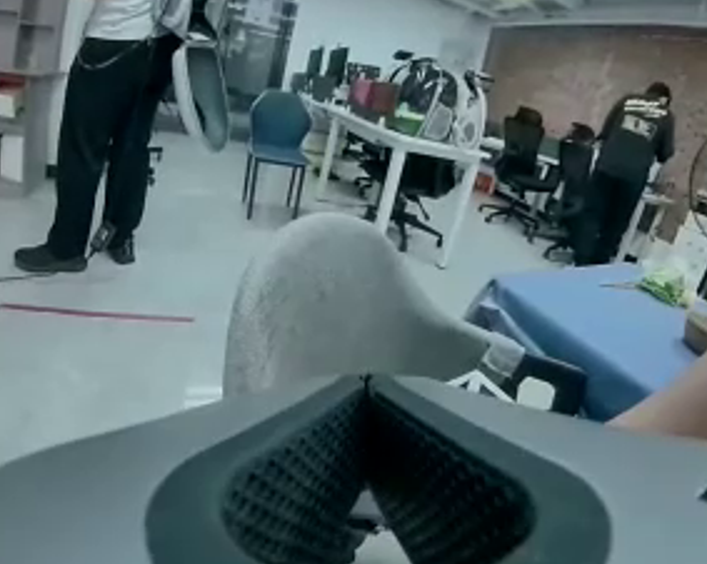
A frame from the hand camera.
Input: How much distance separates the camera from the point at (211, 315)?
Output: 151.4 cm
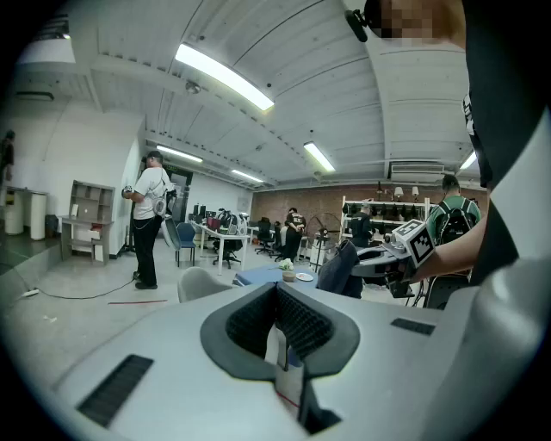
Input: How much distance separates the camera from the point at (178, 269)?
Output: 209.6 cm
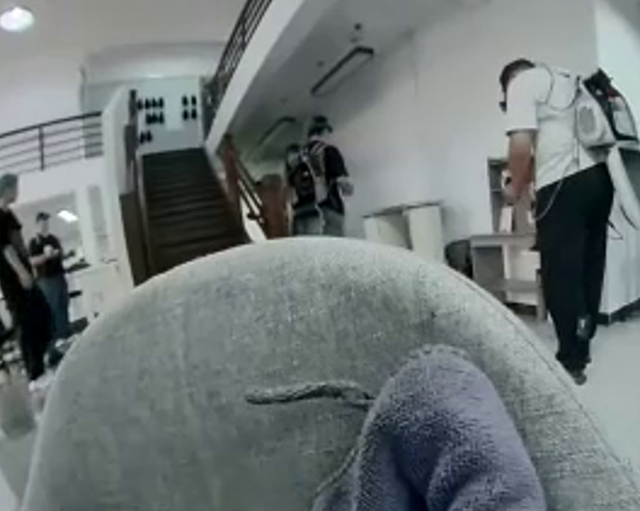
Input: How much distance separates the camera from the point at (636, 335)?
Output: 175.5 cm
